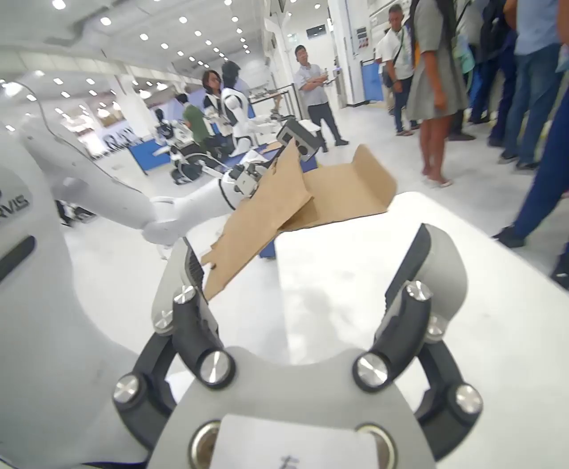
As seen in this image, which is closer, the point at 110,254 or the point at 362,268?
the point at 362,268

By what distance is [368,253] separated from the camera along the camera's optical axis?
651 mm

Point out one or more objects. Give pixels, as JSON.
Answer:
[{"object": "carton", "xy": [284, 200]}]

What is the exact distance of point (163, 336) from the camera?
0.07 m

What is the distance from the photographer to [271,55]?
5720 mm

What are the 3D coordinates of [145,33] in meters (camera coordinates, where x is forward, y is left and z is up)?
(4.194, 3.276, 4.056)

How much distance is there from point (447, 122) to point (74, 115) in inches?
267.68

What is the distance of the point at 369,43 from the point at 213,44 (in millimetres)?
3980

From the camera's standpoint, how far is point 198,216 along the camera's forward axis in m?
0.53

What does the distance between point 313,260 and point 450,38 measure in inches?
70.30

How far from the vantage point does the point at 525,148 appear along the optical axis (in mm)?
1710

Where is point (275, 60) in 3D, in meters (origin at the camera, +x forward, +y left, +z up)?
(5.735, 0.549, 4.442)

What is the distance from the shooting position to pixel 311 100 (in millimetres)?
3356

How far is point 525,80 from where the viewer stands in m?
1.53

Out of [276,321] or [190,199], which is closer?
[190,199]

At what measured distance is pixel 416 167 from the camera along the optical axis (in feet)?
7.82

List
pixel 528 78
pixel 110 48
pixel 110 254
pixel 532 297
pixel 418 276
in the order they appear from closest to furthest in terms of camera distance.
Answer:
pixel 418 276, pixel 532 297, pixel 528 78, pixel 110 254, pixel 110 48

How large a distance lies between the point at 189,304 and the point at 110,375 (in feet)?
1.40
